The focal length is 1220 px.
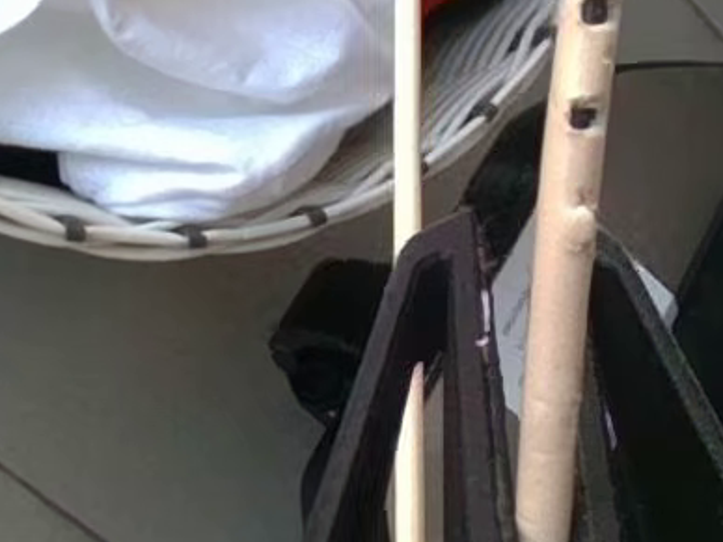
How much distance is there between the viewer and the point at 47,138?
0.364 metres

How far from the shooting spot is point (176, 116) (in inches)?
14.50

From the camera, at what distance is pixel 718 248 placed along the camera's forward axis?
598mm

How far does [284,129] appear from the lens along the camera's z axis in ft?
1.230

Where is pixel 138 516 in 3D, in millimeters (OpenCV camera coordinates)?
(-124, 138, 684)

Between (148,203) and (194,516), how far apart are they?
367 mm

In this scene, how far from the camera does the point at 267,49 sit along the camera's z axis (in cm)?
36.8

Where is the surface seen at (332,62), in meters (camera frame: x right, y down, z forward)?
(-0.009, -0.064, 0.374)

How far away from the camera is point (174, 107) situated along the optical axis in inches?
14.45

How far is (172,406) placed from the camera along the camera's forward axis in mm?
702

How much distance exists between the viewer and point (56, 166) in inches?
15.30

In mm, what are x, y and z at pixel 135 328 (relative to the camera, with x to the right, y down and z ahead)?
(-129, 33, 700)

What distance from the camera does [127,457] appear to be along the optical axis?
0.686m
